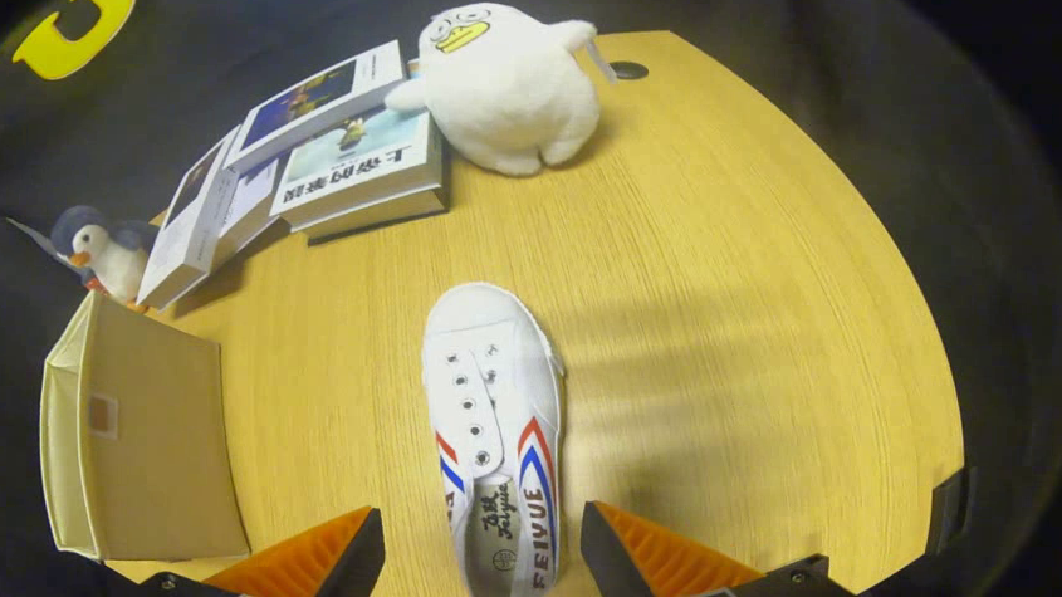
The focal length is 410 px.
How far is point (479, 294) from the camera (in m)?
0.283
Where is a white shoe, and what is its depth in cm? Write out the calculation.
Location: (493, 436)
Endpoints: (439, 462), (560, 443)
Span in pixels = √((560 - 439)² + (462 - 443)²) = 122 px
True span ≈ 7.5 cm
Depth = focal length × true span / span in pixels = 410 × 7.5 / 122 = 25.2 cm
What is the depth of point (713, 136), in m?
0.306
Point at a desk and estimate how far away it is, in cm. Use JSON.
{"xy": [733, 324], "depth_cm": 25.8}
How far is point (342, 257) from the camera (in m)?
0.392
